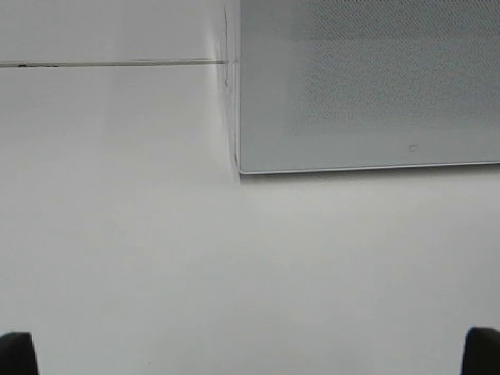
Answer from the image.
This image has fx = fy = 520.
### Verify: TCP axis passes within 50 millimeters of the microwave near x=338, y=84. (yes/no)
No

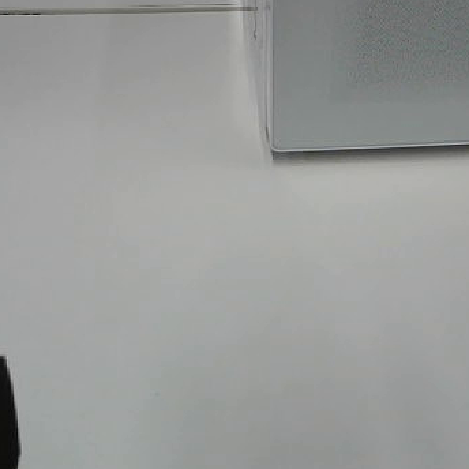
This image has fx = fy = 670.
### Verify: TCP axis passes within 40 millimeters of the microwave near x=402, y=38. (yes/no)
No

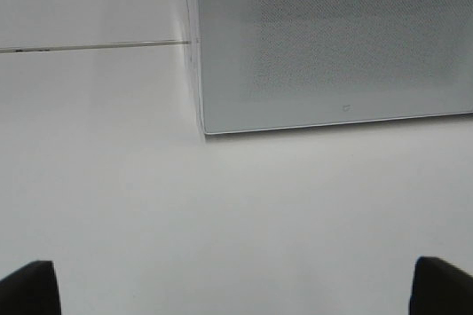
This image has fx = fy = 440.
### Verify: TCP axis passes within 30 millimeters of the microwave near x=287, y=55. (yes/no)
No

